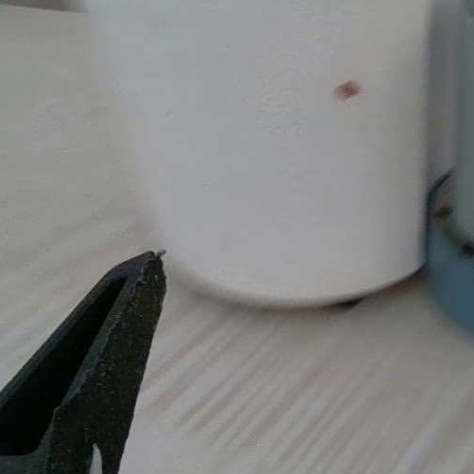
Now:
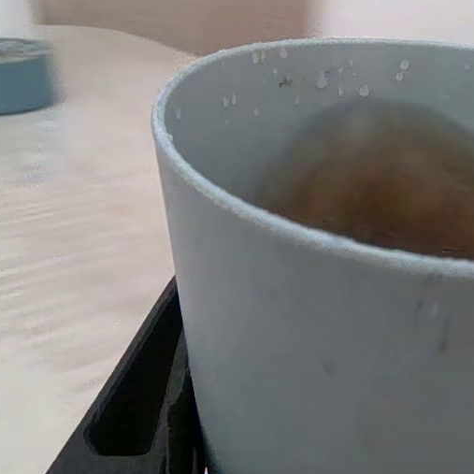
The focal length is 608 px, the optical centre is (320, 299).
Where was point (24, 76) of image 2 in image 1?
out of view
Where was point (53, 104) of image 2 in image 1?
out of view
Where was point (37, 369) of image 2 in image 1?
out of view
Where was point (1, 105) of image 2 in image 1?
out of view
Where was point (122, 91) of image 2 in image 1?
out of view
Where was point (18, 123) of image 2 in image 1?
out of view
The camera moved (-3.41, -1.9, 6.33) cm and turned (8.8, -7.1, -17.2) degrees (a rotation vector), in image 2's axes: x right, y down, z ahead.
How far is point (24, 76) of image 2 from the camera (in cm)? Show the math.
Same point in image 1: out of view, so can't triangulate
Depth ~ 64.9 cm
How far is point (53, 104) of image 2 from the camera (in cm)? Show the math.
Same point in image 1: out of view, so can't triangulate
Depth ~ 70.0 cm
